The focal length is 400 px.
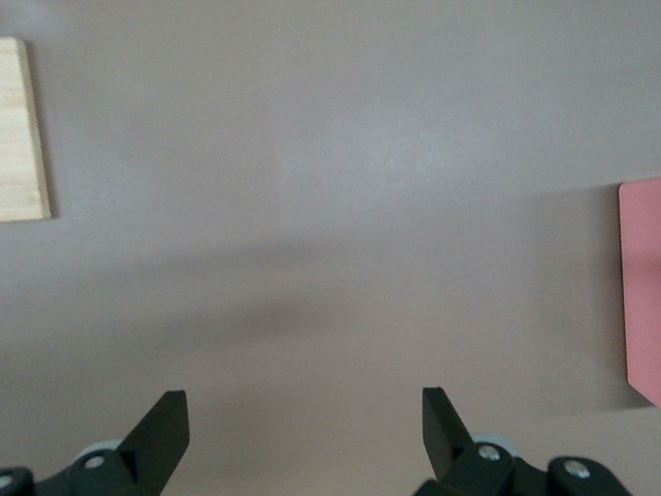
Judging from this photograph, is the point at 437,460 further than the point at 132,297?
No

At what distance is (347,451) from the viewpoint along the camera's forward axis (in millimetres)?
604

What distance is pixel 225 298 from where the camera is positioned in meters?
0.576

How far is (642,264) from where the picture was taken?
0.515 metres

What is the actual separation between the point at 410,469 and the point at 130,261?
1.704 feet

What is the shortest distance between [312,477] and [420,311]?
0.308 metres

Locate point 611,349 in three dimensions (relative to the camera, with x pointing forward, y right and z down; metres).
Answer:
(0.576, 0.405, 0.146)

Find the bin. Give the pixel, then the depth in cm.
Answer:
(642, 289), 52.1 cm

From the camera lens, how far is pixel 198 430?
60.2cm

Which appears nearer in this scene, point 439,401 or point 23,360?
point 439,401

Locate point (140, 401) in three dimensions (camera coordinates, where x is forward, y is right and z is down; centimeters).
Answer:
(59.8, -29.0, 22.9)

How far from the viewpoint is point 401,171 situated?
548 millimetres

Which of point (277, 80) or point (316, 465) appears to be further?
point (316, 465)

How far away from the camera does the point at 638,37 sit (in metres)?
0.520

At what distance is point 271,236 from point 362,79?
246 millimetres

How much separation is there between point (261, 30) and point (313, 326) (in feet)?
1.347

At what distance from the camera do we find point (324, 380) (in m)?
0.590

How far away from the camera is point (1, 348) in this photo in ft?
1.934
